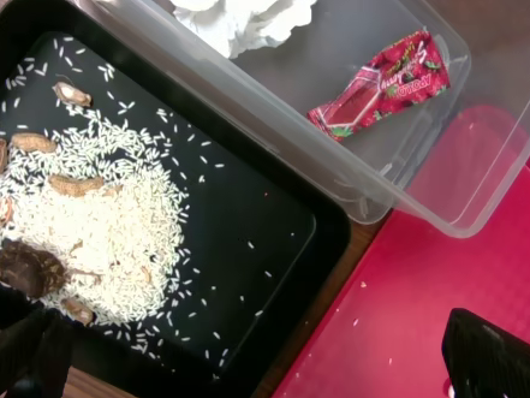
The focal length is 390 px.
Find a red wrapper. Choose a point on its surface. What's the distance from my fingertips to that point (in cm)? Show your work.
Where the fingertips would meet: pixel (253, 329), depth ≈ 9.5 cm
Red wrapper: pixel (403, 77), depth ≈ 31.9 cm
Forward = object depth - fingertip depth = 31.9 - 9.5 = 22.4 cm
Right of the fingertips ≈ 12.1 cm
Down from the fingertips ≈ -12.7 cm
Distance = √(forward² + right² + down²) = √(22.4² + 12.1² + (-12.7)²) = 28.5 cm
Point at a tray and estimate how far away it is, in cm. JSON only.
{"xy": [258, 209], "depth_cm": 31.2}
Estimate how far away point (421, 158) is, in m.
0.337
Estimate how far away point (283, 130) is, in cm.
27.6
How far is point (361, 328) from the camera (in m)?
0.347
